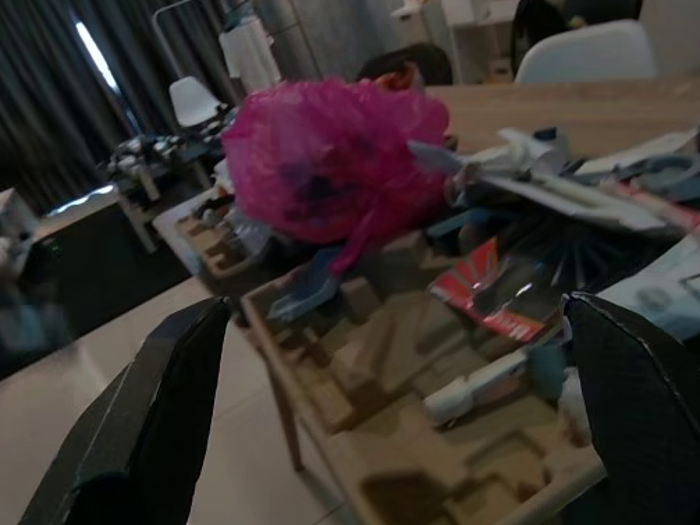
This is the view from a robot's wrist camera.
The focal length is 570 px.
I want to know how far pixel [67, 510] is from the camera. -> ~6.4 cm
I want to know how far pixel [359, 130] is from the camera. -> ~46.7 cm
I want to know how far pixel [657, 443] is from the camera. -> ~8.0 cm
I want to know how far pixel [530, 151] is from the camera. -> ~41.6 cm
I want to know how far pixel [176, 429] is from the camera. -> ~8.0 cm
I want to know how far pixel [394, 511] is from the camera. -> ~27.1 cm
